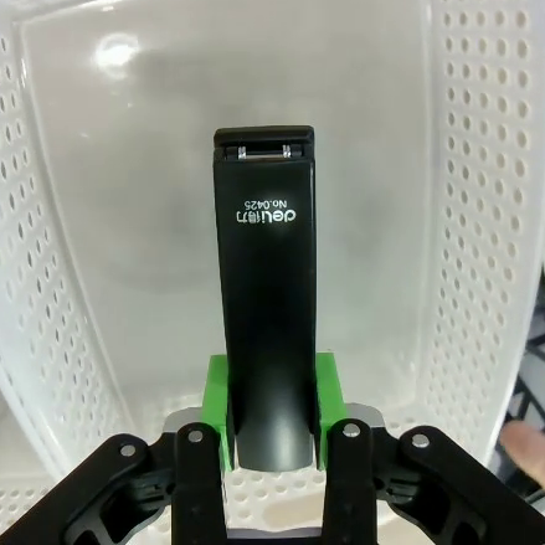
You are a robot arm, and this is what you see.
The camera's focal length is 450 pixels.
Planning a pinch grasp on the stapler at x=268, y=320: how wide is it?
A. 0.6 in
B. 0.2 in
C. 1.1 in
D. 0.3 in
C.
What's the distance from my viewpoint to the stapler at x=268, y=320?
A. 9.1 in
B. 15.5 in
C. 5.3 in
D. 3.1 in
C.
